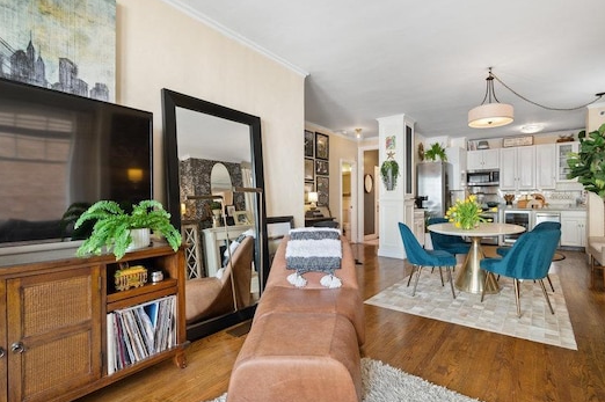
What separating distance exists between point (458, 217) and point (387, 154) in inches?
95.9

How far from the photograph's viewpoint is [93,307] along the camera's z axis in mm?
1616

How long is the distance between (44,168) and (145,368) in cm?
129

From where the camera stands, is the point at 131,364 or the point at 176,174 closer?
the point at 131,364

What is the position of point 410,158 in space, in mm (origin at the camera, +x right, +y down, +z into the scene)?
(2059, -801, 5579)

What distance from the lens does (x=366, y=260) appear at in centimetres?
525

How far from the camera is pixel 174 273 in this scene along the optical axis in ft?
6.51

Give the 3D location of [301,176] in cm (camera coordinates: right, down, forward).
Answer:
(1, -29, 373)

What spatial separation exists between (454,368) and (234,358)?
145 cm

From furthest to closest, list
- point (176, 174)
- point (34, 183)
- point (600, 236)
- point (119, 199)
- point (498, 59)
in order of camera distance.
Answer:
point (600, 236) → point (498, 59) → point (176, 174) → point (119, 199) → point (34, 183)

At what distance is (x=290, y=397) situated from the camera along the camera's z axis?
142 centimetres

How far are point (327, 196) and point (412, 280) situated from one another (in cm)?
299

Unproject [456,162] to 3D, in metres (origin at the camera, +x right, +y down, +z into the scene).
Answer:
(3.60, -0.89, 6.82)

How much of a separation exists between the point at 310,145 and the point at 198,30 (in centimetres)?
345

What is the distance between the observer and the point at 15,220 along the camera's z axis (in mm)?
1621

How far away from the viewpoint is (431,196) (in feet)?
20.4

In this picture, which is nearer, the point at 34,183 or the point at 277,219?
the point at 34,183

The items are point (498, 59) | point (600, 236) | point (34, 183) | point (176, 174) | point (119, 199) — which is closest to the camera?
point (34, 183)

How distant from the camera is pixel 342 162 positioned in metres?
6.96

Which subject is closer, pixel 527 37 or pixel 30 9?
pixel 30 9

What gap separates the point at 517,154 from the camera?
6485 millimetres

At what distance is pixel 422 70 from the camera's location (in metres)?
3.54

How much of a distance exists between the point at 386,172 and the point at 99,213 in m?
4.57
